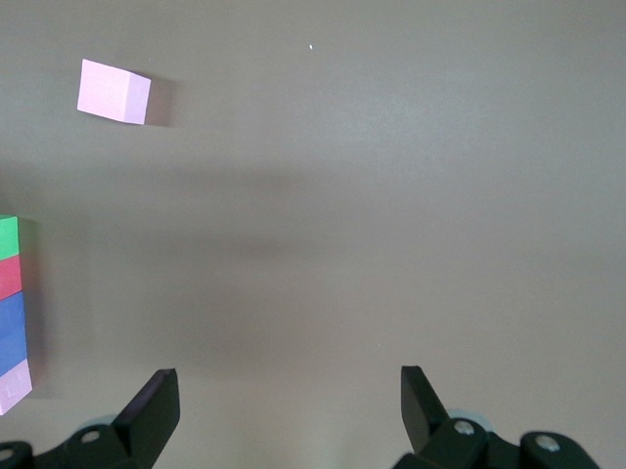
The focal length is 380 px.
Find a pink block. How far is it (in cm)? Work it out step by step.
Pixel: (113, 93)
Opposite edges: (106, 116), (119, 68)
Size in the image = √((119 - 106)² + (116 - 68)²) = 50 px
True size ≈ 6.1 cm
Depth = focal length · true size / size in the image = 380 · 6.1 / 50 = 46.4 cm
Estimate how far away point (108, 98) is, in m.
0.469
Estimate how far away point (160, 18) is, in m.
0.502
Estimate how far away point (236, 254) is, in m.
0.575
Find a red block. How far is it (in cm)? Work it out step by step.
Pixel: (10, 266)
Opposite edges: (11, 257), (11, 295)
Size in the image = 295 - 257 = 38 px
True size ≈ 6.0 cm
Depth = focal length · true size / size in the image = 380 · 6.0 / 38 = 60.0 cm
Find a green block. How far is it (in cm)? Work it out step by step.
Pixel: (10, 244)
Opposite edges: (9, 216), (9, 257)
Size in the image = 257 - 216 = 41 px
True size ≈ 6.2 cm
Depth = focal length · true size / size in the image = 380 · 6.2 / 41 = 57.5 cm
